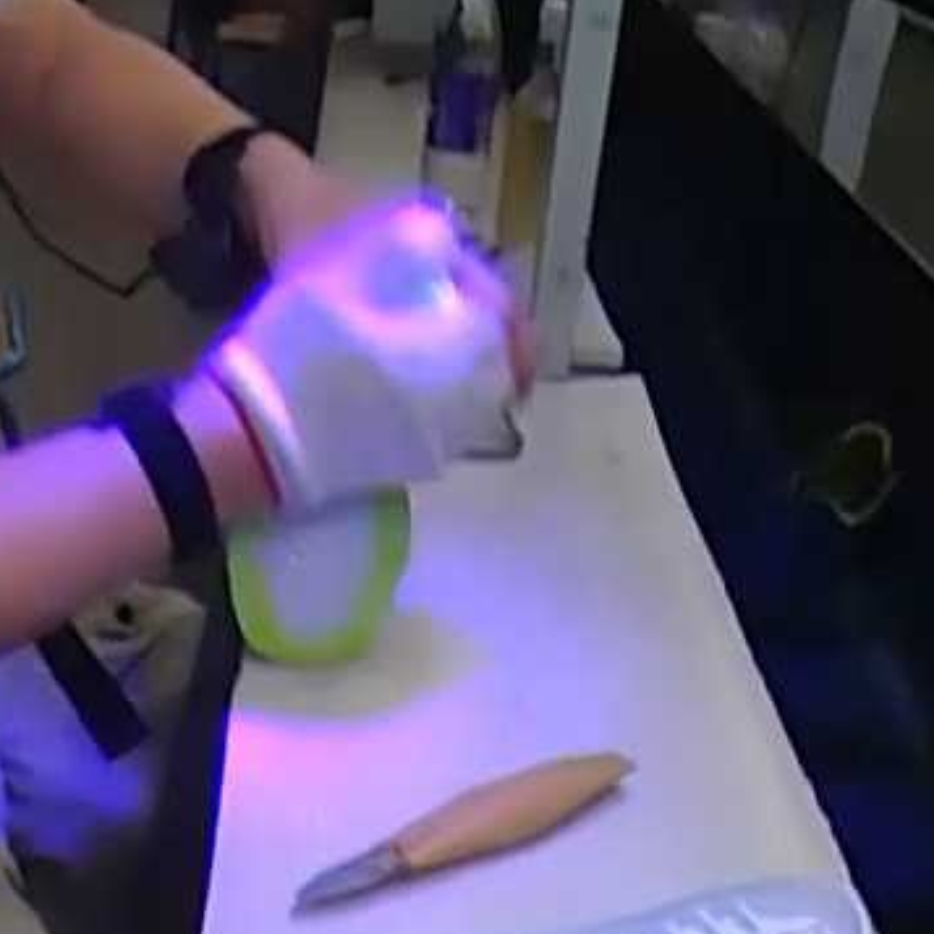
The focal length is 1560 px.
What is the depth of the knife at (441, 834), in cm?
63.3
